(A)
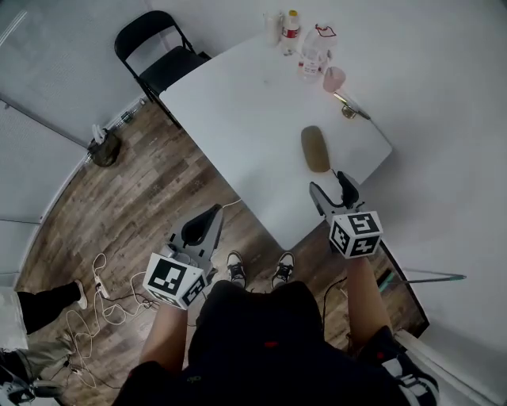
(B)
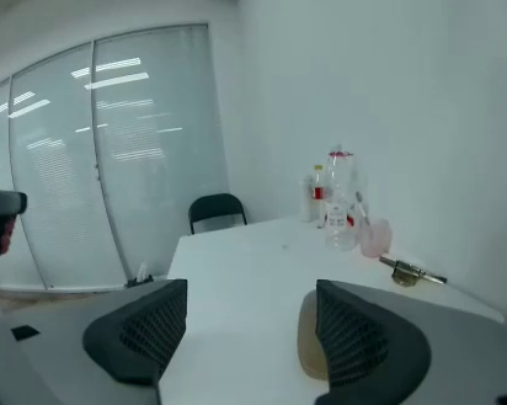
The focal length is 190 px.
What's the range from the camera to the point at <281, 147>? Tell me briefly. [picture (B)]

Somewhere near 1.020 metres.

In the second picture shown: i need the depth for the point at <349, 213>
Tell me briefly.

Depth: 0.493 metres.

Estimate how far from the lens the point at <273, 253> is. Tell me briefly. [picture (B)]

Depth: 0.573 metres.

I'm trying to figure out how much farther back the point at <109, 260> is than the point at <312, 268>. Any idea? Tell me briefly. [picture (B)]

by 0.998 metres

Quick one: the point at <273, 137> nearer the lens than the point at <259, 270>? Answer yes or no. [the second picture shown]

no

